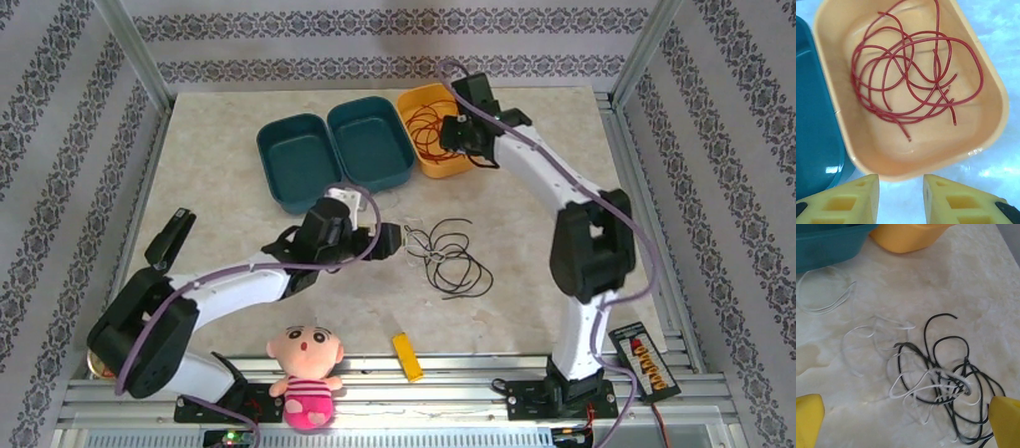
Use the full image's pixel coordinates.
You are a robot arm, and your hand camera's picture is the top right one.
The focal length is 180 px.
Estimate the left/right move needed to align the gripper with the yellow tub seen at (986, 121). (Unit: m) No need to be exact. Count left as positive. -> -0.10
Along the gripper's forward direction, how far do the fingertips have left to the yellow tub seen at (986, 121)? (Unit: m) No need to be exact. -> 0.11
